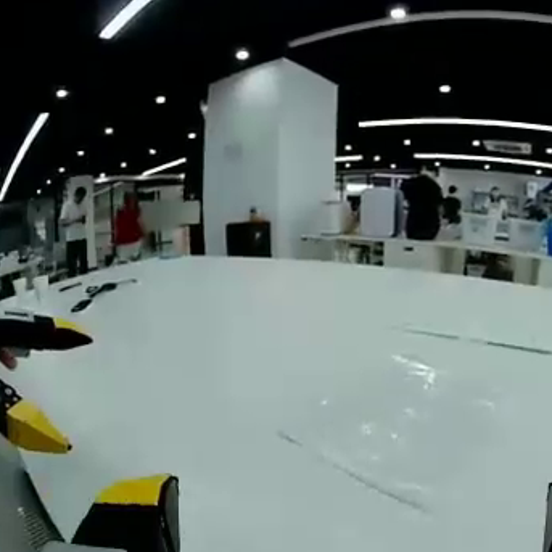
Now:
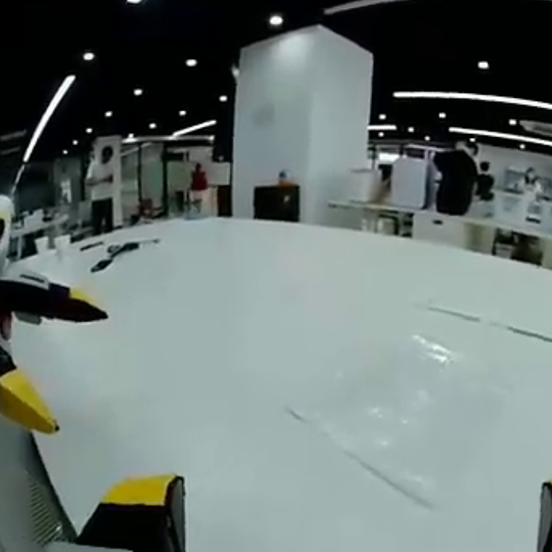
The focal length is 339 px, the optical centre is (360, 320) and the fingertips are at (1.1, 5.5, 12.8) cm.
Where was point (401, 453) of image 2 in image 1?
[394, 465]
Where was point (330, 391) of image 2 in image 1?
[318, 413]
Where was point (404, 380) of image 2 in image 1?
[390, 398]
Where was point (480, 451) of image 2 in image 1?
[472, 458]
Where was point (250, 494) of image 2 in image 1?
[244, 511]
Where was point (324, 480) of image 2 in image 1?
[320, 495]
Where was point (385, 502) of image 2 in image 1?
[383, 512]
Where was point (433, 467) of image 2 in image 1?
[427, 475]
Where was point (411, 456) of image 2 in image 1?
[404, 466]
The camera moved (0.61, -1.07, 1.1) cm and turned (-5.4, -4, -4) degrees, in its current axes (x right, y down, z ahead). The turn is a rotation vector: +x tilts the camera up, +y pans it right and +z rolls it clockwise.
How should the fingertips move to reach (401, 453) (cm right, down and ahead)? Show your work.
Match in image 1: (394, 465)
Lens distortion: too large to triangulate
Depth: about 27.4 cm
Right of the camera: about 3.5 cm
Down from the camera: about 11.5 cm
From the fingertips = (right, down, depth) - fingertips = (3.5, 11.5, 27.4) - (1.1, 5.5, 12.8) = (2.4, 6.0, 14.6) cm
If I closed now, would that point be between the fingertips? no
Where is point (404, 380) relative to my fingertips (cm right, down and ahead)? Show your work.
Match in image 1: (390, 398)
Lens distortion: too large to triangulate
Depth: about 37.9 cm
Right of the camera: about 5.0 cm
Down from the camera: about 6.9 cm
From the fingertips = (right, down, depth) - fingertips = (5.0, 6.9, 37.9) - (1.1, 5.5, 12.8) = (3.9, 1.4, 25.1) cm
If I closed now, would that point be between the fingertips? no
